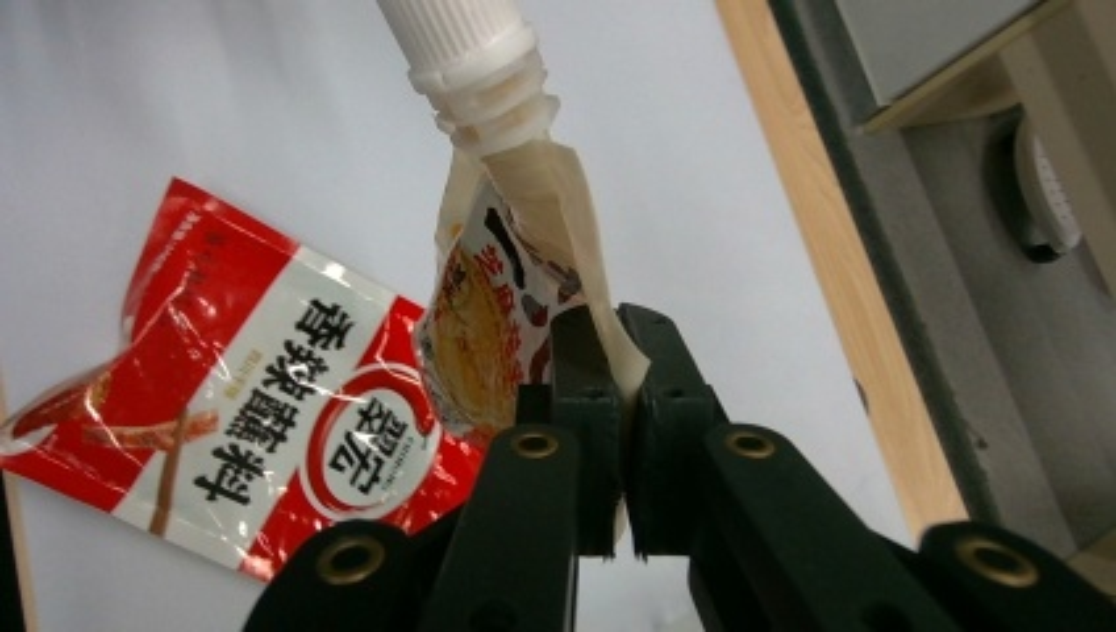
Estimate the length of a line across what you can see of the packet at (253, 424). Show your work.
Actual size ≈ 15.4 cm
Opposite edges: (188, 548), (339, 264)
Size in the image = √((339 - 188)² + (548 - 264)²) = 322 px
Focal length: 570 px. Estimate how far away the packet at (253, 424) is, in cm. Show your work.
Distance = focal length × actual size / size in the image = 570 × 15.4 / 322 = 27.3 cm
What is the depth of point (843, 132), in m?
1.42
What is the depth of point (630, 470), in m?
0.08
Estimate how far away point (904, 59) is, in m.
1.32
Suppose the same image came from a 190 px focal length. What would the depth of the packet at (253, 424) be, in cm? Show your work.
Distance = focal length × actual size / size in the image = 190 × 15.4 / 322 = 9.1 cm
